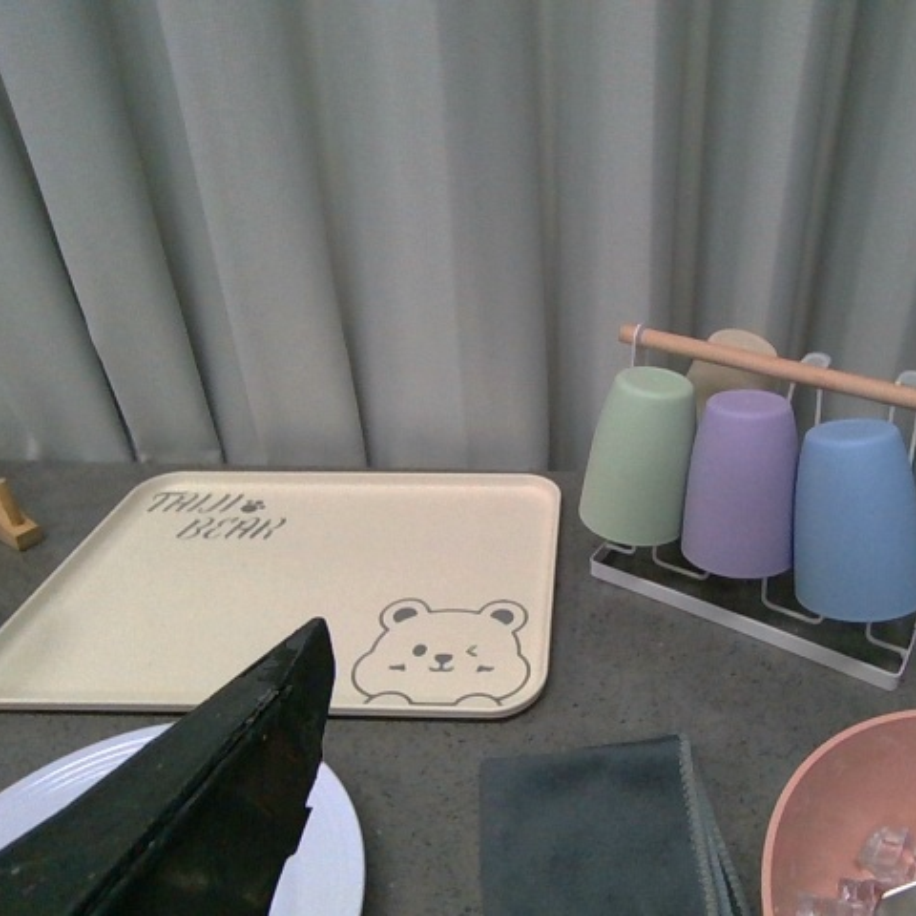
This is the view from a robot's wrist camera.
- fingertips to the pink bowl at (901, 768) under 40 cm?
- yes
